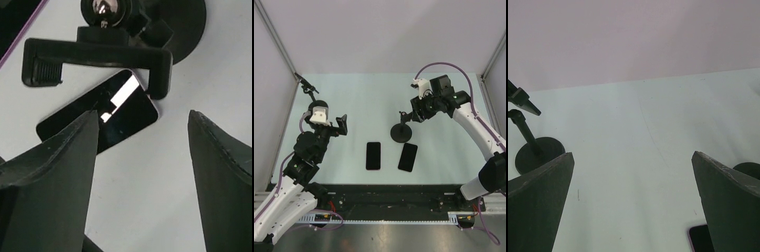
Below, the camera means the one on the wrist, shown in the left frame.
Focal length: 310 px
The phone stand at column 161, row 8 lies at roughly 318 millimetres from the camera.
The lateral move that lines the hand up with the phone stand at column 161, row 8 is 18 millimetres right.
